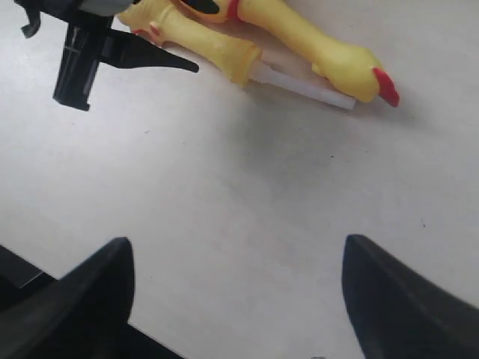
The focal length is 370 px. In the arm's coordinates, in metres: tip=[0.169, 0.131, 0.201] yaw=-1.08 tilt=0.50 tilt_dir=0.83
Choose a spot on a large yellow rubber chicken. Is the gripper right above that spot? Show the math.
Large yellow rubber chicken: at (353, 70)
Where the gripper would land: (274, 226)
Offset right in the picture: about 0.062 m
Offset up in the picture: about 0.123 m
Picture right, in the arm's axes = (cos(yaw), sin(yaw)) = (cos(-1.08), sin(-1.08)) = (0.471, -0.882)
Picture up, in the arm's axes = (-sin(yaw), cos(yaw)) = (0.882, 0.471)
Move = offset right * picture right + offset up * picture up = 0.062 * (0.471, -0.882) + 0.123 * (0.882, 0.471) = (0.138, 0.003) m
Goal = tip + move = (0.169, 0.131) + (0.138, 0.003) = (0.307, 0.134) m
Distance to move = sqrt(0.138^2 + 0.003^2) = 0.138 m
Lined up (within 0.02 m)? 0.138 >= 0.02, so no
